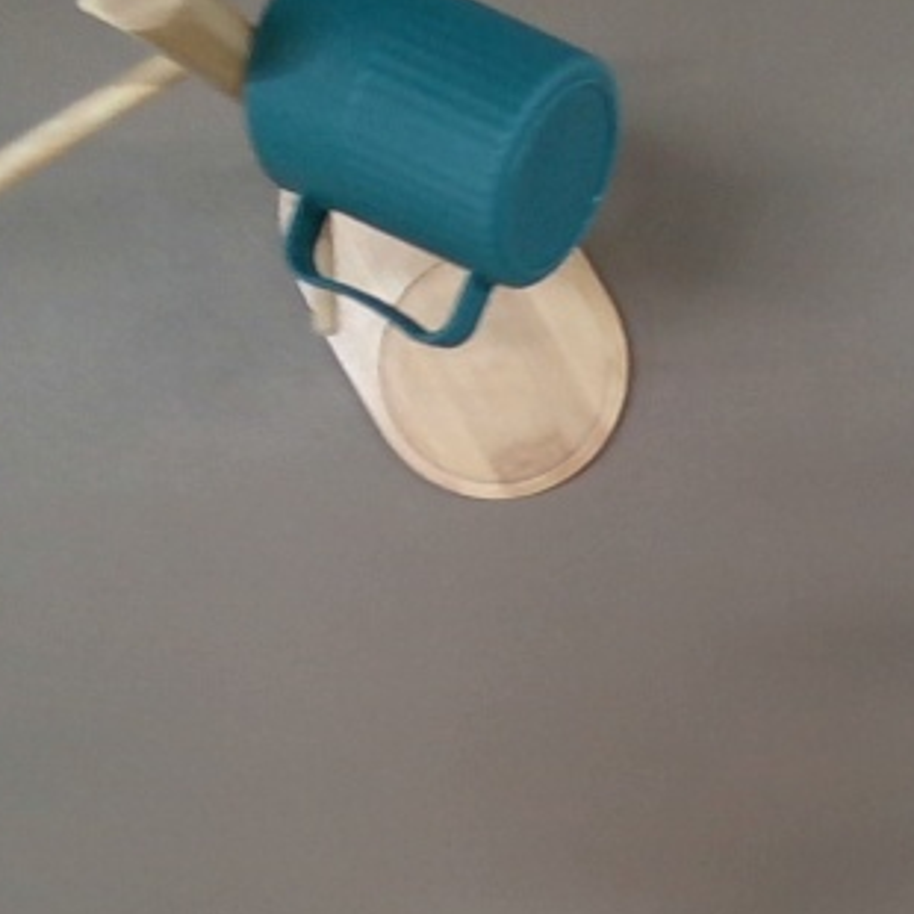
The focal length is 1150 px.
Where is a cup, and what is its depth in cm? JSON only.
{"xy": [411, 107], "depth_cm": 34.4}
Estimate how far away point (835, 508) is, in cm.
61.7
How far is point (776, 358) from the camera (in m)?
0.60
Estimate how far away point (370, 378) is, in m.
0.60
